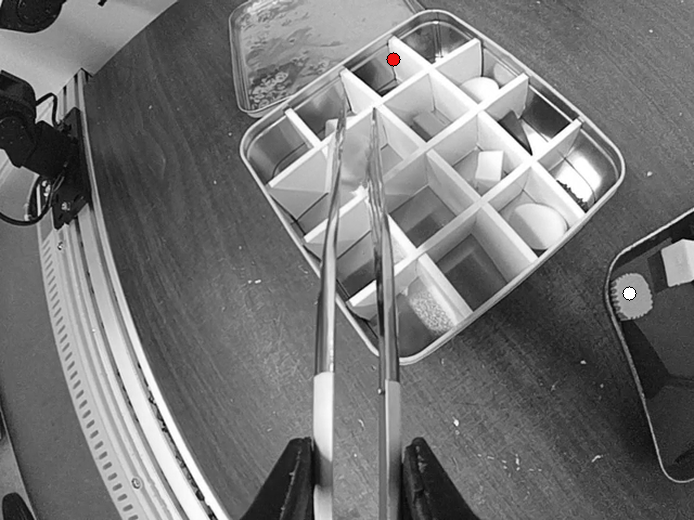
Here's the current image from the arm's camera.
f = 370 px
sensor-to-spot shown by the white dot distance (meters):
0.181
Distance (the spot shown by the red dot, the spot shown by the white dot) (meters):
0.228
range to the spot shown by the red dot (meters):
0.245
